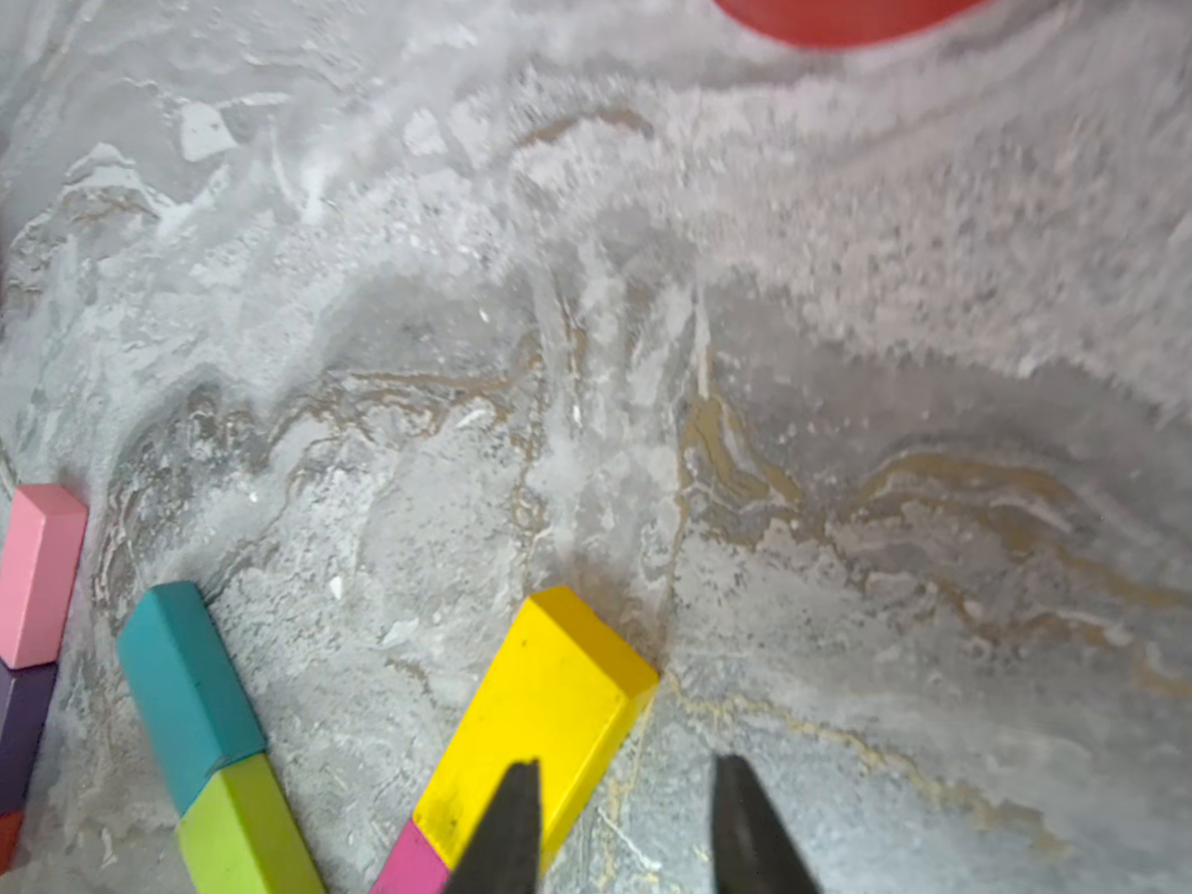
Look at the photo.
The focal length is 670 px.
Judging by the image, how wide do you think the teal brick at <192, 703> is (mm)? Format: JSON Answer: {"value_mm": 33}
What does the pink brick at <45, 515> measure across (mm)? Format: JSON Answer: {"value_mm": 27}
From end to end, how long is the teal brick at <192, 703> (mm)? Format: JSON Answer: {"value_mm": 58}
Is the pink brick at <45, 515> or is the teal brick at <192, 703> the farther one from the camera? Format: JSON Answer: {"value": "pink brick"}
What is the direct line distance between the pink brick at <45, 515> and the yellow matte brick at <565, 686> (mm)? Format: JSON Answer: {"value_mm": 238}
